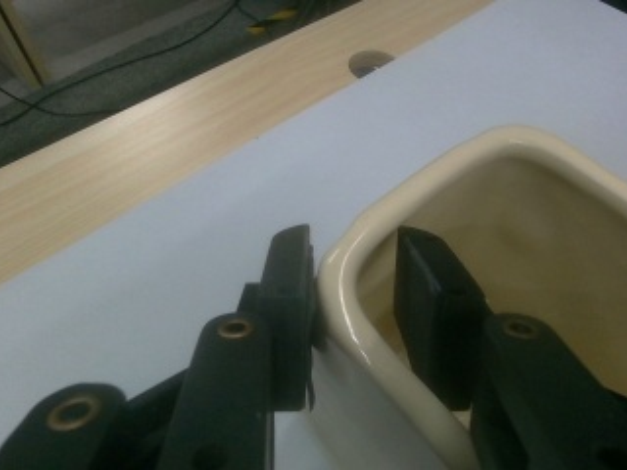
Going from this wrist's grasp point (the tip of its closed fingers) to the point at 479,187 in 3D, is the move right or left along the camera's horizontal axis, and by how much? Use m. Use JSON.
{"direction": "right", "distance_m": 0.029}

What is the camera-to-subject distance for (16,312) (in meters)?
0.211

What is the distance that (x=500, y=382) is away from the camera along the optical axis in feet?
0.198

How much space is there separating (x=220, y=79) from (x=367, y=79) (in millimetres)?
122

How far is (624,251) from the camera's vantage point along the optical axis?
0.291 ft

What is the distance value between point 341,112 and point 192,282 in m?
0.167

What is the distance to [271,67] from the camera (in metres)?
0.368

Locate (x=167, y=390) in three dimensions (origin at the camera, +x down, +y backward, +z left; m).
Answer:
(0.025, -0.067, 0.023)

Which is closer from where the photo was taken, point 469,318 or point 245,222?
point 469,318

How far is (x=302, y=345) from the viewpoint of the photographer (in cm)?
7.4

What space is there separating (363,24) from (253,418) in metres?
0.435

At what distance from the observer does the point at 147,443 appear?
63mm

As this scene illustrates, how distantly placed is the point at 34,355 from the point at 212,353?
0.185 meters

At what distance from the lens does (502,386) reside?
0.059 meters

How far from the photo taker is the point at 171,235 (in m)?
0.243

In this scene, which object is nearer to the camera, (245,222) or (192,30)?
(245,222)

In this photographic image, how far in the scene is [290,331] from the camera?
7.3 centimetres

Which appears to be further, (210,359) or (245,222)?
(245,222)

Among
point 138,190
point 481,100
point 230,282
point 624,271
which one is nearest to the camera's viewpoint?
point 624,271

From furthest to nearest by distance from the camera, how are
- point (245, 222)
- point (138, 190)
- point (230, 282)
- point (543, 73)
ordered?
1. point (543, 73)
2. point (138, 190)
3. point (245, 222)
4. point (230, 282)

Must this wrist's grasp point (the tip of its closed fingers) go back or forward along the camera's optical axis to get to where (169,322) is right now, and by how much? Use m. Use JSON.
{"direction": "forward", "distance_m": 0.102}

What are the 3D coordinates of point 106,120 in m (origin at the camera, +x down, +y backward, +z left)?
(-0.086, -0.316, 0.154)

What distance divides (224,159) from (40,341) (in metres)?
0.145

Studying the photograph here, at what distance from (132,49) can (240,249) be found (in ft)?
4.624

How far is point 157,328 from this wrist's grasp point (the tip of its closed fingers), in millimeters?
139

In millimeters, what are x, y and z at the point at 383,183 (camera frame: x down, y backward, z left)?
(-34, -280, -46)

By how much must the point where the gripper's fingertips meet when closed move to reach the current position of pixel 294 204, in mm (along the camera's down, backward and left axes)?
(-26, -150, 21)
